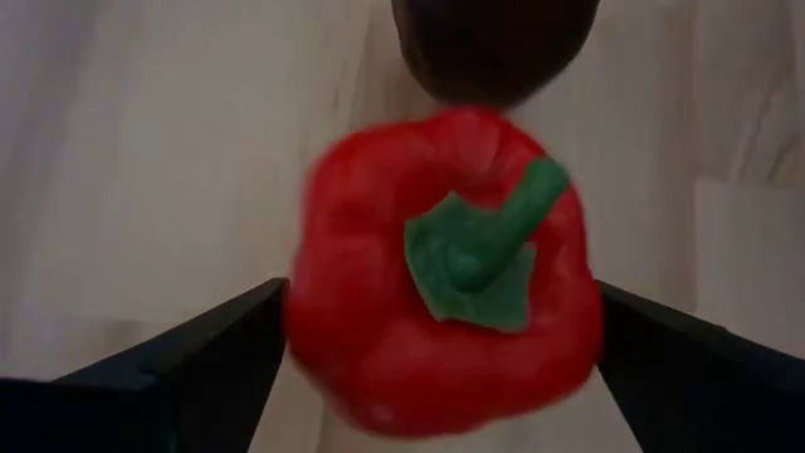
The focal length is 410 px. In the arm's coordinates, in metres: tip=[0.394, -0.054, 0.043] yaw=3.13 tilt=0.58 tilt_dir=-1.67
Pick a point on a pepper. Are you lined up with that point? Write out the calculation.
Pepper: at (440, 271)
Going straight down, the gripper lands at: (443, 301)
Error right in the picture ≈ -0.005 m
Error up in the picture ≈ 0.004 m
Picture right, in the arm's axes = (cos(yaw), sin(yaw)) = (cos(3.13), sin(3.13)) = (-1.000, 0.012)
Picture up, in the arm's axes = (-sin(yaw), cos(yaw)) = (-0.012, -1.000)
Move = error right × picture right + error up × picture up = -0.005 × (-1.000, 0.012) + 0.004 × (-0.012, -1.000) = (0.005, -0.004) m
Goal = tip + move = (0.394, -0.054) + (0.005, -0.004) = (0.399, -0.058) m
Distance to move = √(0.005² + (-0.004)²) = 0.006 m
Lined up (within 0.02 m)? 0.006 < 0.02, so yes
